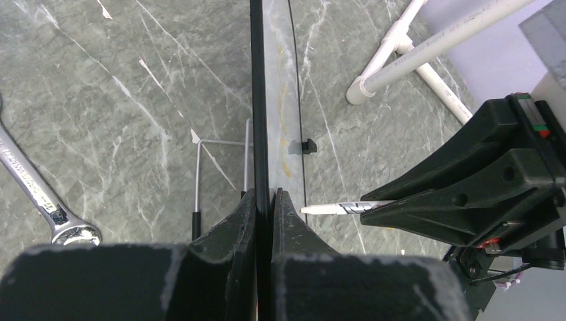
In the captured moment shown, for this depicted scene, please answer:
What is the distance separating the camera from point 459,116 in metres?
0.62

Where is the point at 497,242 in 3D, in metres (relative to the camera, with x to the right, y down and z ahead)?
(0.153, 0.057, 0.202)

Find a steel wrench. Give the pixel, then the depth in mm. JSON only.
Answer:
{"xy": [33, 190], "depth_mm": 296}

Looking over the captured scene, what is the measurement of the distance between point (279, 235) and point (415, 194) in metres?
0.15

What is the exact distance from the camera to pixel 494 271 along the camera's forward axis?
0.57 m

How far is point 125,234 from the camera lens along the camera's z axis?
0.33 meters

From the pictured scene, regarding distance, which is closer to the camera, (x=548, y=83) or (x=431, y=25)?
(x=548, y=83)

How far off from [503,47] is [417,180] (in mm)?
628

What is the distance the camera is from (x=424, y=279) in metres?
0.04

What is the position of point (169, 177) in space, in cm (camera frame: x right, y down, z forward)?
(-14.0, 1.9, 35.9)

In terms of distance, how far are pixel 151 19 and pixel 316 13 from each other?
0.28 meters

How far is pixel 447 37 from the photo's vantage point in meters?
0.33

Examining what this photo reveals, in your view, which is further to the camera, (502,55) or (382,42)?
(502,55)

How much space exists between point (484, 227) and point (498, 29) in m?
0.63

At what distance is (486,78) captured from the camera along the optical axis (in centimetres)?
67.0

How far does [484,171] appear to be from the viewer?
0.16 meters

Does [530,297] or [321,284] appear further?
[530,297]

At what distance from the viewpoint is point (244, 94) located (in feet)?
1.40
